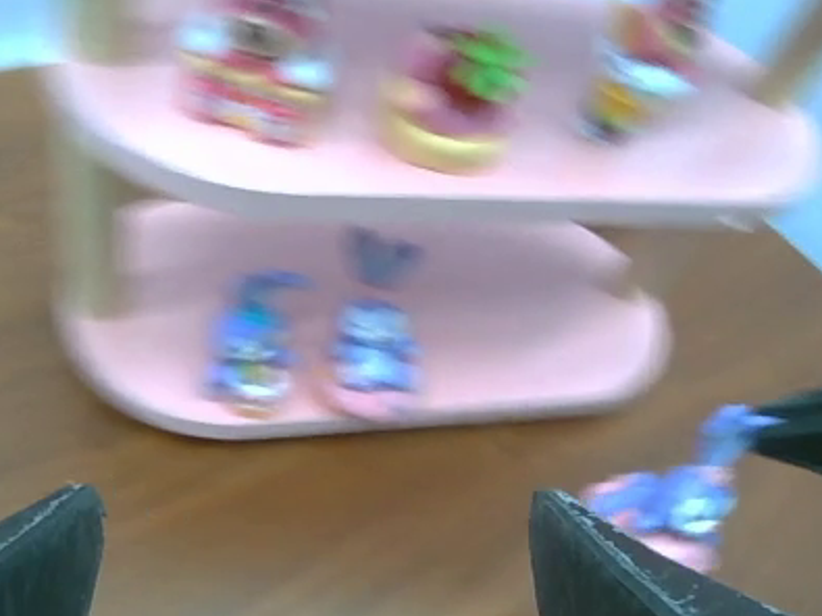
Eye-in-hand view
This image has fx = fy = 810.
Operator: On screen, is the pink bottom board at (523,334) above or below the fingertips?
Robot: The pink bottom board at (523,334) appears above the fingertips in the photo.
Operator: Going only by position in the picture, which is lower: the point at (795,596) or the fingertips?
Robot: The point at (795,596) is lower in the picture.
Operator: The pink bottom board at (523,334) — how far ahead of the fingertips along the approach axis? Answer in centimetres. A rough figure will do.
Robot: Approx. 29 centimetres.
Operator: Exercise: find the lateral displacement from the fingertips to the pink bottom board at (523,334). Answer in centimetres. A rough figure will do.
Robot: Looks like 12 centimetres to the right.
